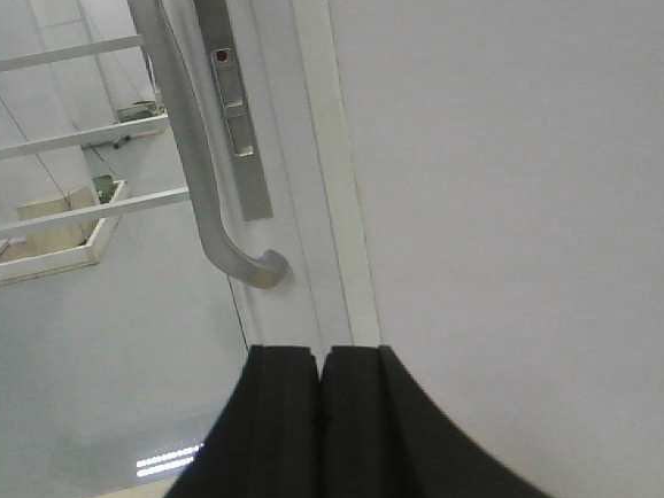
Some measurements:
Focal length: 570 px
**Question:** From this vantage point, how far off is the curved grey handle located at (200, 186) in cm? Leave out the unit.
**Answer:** 43.9

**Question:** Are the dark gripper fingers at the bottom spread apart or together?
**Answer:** The dark gripper fingers are together.

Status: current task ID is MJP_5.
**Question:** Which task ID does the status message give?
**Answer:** The task ID given is MJP_5.

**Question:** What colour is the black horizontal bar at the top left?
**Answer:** White

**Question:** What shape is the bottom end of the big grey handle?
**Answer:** Curved, like a hook

